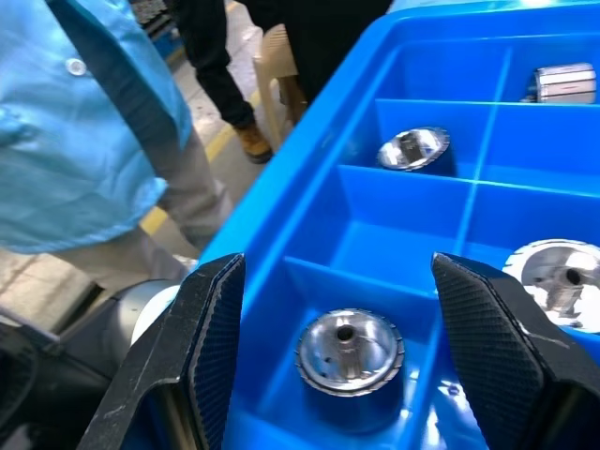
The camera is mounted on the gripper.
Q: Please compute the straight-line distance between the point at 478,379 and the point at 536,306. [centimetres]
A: 2.0 cm.
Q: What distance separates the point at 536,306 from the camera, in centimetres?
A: 7.1 cm.
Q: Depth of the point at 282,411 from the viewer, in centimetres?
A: 12.6 cm.
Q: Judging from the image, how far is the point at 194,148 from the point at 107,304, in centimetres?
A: 52.1 cm.
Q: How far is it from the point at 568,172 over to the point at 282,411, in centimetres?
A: 15.2 cm.
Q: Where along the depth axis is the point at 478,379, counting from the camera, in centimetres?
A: 7.7 cm.
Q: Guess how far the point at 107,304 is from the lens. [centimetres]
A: 30.6 cm.
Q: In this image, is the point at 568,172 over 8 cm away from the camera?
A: Yep.
